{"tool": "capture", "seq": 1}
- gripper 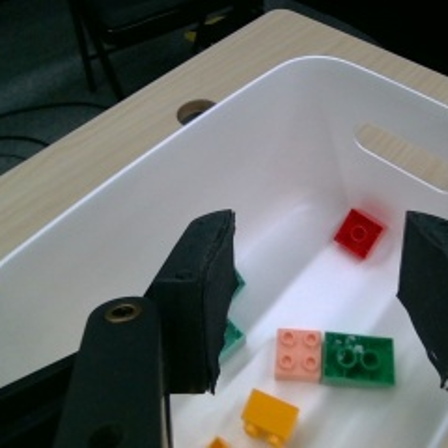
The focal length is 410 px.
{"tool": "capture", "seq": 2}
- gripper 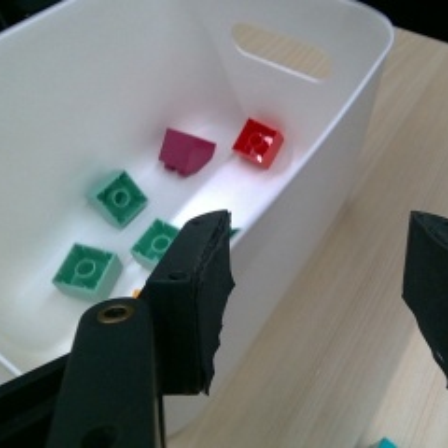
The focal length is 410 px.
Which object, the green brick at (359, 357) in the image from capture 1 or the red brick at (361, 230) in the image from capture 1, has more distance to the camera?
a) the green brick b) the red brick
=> b
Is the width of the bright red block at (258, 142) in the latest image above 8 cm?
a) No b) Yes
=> a
